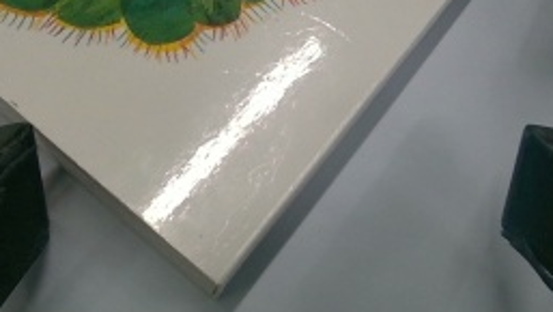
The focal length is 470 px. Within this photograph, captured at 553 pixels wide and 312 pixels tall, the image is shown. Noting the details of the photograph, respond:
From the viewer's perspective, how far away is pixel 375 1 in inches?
3.89

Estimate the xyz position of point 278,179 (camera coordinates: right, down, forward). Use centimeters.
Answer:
(0.0, 0.4, 7.9)

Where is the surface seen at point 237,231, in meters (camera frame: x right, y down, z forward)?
(-0.006, 0.012, 0.074)

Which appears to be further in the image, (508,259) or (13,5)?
(508,259)

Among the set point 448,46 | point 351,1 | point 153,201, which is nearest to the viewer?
point 153,201

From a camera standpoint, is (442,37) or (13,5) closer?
(13,5)

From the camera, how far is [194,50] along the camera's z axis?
8.7cm

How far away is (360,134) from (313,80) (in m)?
0.030

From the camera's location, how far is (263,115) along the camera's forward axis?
83mm

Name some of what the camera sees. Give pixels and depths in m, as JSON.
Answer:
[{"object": "book", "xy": [199, 48], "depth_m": 0.087}]

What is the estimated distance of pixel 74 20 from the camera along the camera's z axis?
86 millimetres

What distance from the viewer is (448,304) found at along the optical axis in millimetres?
100

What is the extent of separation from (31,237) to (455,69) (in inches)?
4.24

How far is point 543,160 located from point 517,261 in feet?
0.126

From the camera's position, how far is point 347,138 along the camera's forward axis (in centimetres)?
11.2

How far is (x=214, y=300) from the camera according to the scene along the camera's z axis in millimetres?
93

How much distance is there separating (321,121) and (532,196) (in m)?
0.038

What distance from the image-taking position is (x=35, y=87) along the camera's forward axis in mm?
79
